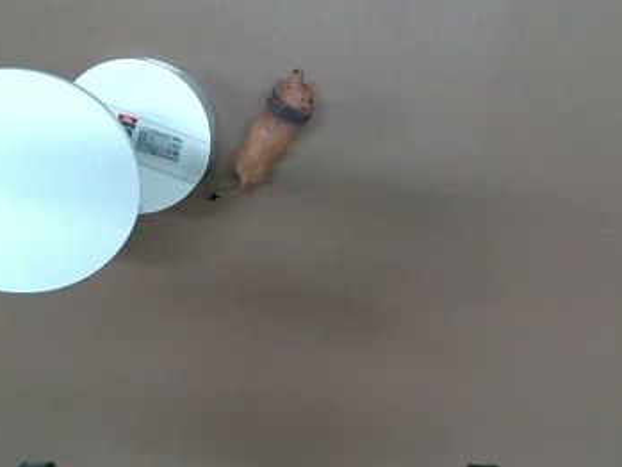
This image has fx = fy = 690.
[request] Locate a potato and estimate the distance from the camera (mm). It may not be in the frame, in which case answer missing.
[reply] missing
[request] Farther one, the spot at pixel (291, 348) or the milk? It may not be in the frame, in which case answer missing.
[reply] missing
